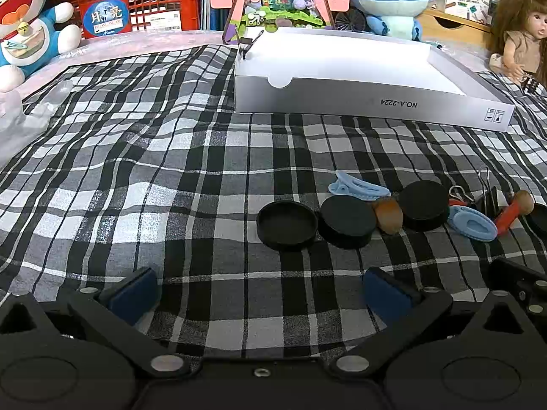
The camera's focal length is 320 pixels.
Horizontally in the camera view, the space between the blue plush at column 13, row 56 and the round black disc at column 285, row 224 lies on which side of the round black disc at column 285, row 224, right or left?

left

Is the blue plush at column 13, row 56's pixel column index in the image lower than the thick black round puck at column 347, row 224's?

yes

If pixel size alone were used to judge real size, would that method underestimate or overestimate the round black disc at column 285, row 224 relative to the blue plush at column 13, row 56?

overestimate

